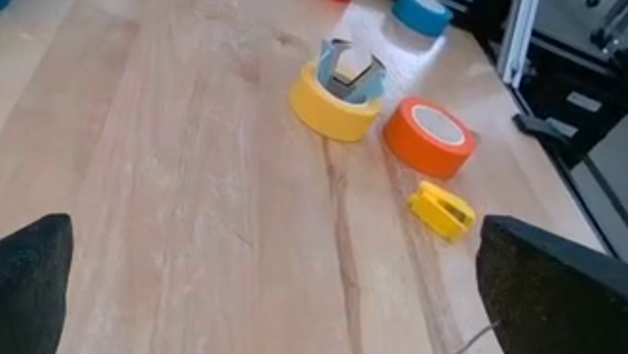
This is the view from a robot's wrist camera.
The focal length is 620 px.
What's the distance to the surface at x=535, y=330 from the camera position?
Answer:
9.6 cm
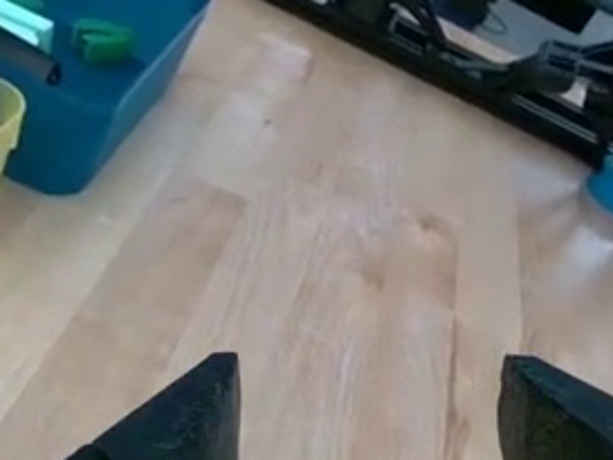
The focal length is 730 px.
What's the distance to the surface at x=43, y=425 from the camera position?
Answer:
28.1 cm
